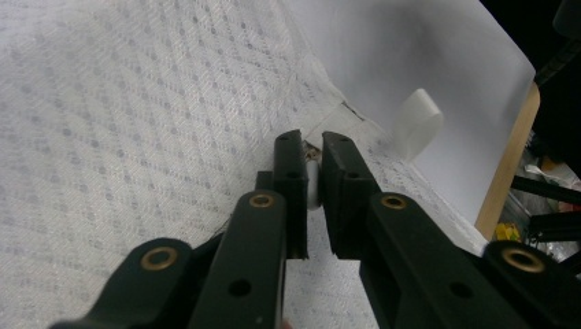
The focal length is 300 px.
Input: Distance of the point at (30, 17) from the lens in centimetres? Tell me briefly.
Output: 9.3 cm.
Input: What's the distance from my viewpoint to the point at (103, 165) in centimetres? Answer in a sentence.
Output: The depth is 9.2 cm.
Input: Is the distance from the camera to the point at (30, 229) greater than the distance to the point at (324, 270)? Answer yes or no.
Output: no
